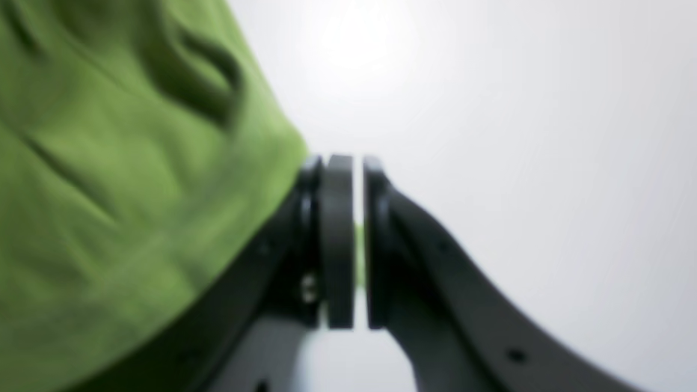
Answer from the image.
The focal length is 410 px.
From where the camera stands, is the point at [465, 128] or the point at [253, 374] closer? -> The point at [253, 374]
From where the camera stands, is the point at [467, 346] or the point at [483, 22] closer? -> The point at [467, 346]
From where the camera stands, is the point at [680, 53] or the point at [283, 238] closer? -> The point at [283, 238]
